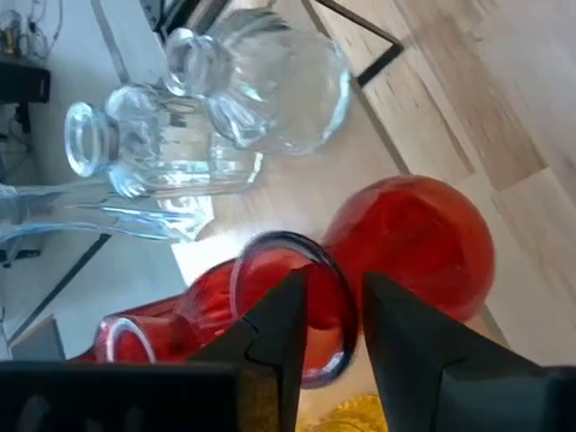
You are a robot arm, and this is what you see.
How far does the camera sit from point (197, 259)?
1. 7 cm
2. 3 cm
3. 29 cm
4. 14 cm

3

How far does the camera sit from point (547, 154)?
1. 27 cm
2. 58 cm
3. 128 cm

1

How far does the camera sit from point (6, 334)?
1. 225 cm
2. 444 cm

2

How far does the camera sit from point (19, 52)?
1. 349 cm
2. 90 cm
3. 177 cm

1

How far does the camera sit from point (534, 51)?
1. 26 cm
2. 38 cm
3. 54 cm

1

